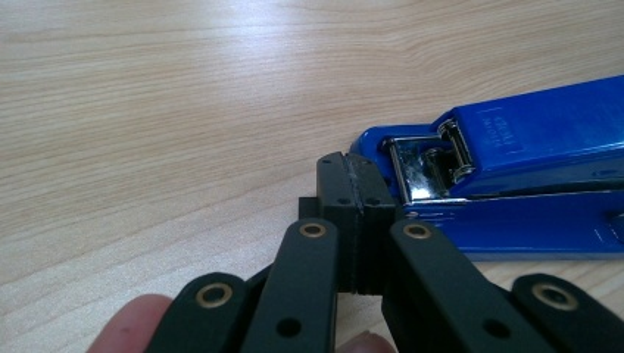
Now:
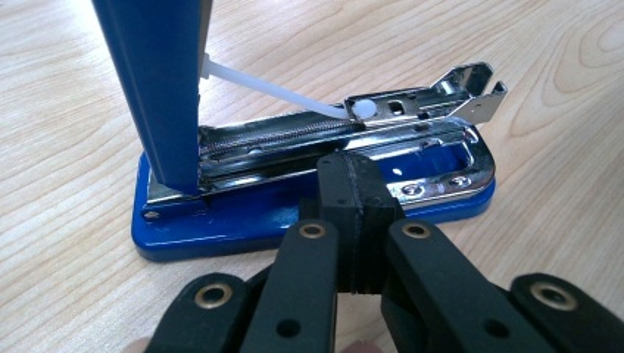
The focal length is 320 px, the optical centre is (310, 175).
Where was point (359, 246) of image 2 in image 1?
moved
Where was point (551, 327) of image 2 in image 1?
on the gripper
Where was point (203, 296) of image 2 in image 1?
on the gripper
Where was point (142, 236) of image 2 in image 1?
hidden
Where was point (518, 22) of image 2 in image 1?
out of view
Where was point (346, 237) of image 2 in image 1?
moved
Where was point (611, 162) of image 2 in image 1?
out of view
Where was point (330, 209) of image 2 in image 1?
on the gripper
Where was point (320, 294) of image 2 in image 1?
on the gripper
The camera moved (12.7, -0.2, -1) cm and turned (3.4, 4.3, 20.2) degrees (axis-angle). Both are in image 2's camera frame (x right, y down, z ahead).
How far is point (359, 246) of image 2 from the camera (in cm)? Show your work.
Match in image 1: it moved, so can't triangulate
Depth by eye ~ 7.7 cm
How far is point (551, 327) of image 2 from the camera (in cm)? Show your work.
Match in image 1: it moves with the camera, so can't triangulate
Depth by eye ~ 5.0 cm
